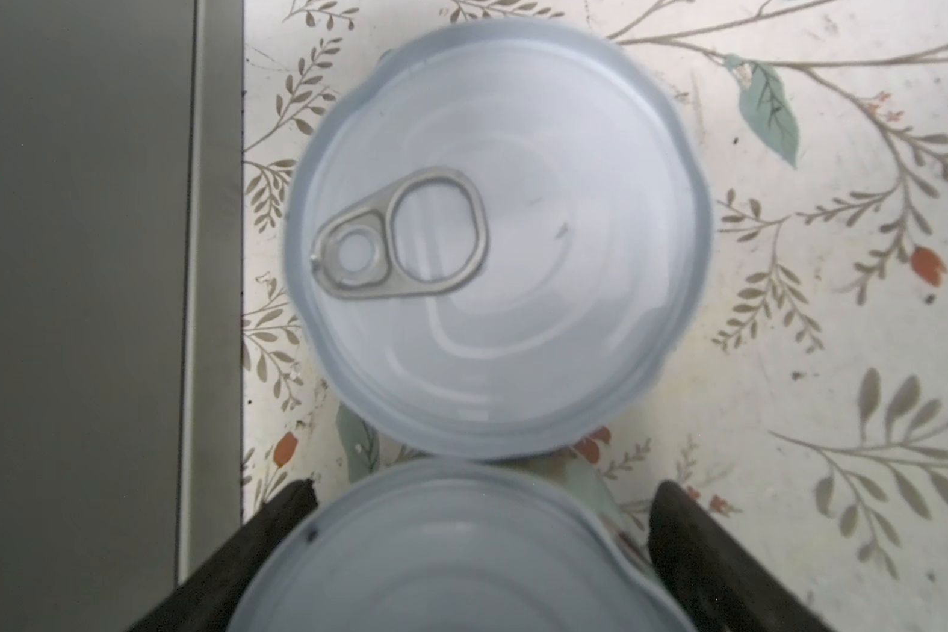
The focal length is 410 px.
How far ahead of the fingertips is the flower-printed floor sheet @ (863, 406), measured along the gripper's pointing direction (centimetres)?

About 2.0 cm

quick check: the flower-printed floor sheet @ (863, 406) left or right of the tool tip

Right

